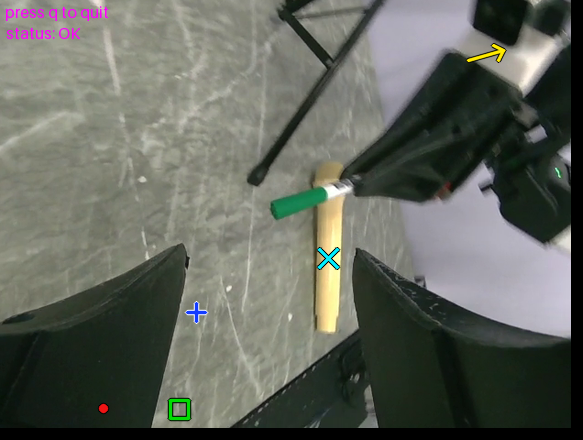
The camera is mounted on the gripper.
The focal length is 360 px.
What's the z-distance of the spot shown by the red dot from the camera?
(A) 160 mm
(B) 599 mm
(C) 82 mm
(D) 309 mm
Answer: (C)
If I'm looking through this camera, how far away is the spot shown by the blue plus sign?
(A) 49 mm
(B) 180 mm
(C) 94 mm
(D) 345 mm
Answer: (D)
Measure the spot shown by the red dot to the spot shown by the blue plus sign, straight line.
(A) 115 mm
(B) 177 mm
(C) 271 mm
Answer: (C)
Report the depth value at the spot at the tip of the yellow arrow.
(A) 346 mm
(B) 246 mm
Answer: (B)
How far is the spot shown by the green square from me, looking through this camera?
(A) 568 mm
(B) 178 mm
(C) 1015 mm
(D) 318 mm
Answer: (D)
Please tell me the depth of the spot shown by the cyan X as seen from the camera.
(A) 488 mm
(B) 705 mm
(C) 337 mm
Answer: (A)
